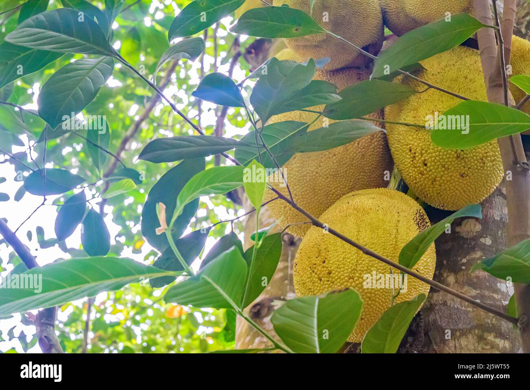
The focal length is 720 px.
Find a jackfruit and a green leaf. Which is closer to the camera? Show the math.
Jackfruit: pixel (330, 163), depth ≈ 122.6 cm
Green leaf: pixel (425, 42), depth ≈ 101.5 cm
Depths: 101.5 < 122.6
Answer: green leaf
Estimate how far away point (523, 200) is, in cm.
96.2
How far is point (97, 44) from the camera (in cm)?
102.2
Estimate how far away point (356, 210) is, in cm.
111.9
